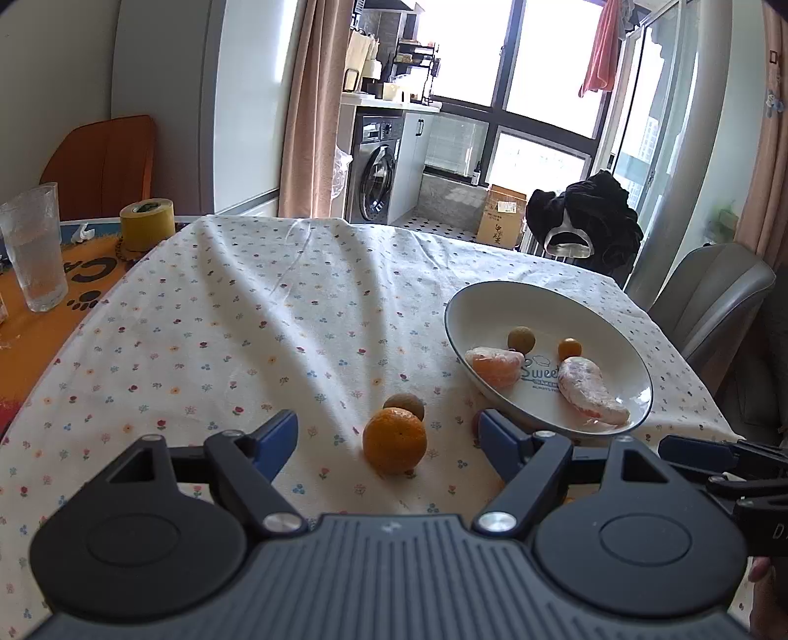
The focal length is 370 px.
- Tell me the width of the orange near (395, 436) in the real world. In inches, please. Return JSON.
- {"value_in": 1.5}
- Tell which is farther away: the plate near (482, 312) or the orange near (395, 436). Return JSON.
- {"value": "plate"}
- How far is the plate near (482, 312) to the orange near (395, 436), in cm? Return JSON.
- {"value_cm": 18.1}
